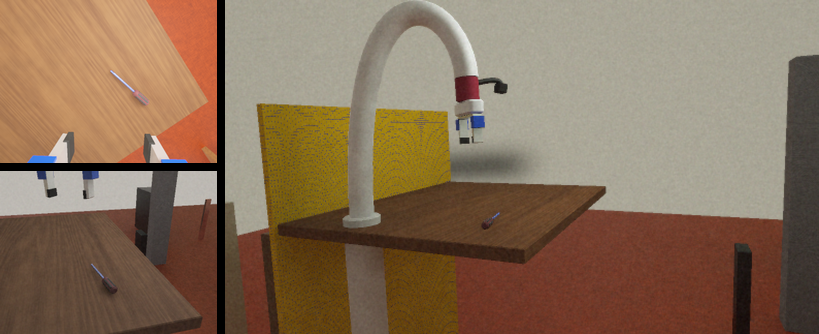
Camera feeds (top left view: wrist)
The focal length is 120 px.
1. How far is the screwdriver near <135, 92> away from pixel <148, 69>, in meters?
0.070
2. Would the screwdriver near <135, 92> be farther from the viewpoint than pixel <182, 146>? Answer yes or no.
No
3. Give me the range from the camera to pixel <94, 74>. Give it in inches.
12.6
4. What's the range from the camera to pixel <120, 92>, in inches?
13.0
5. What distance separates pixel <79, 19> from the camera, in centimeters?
29.7
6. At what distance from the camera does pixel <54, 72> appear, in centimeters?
31.6
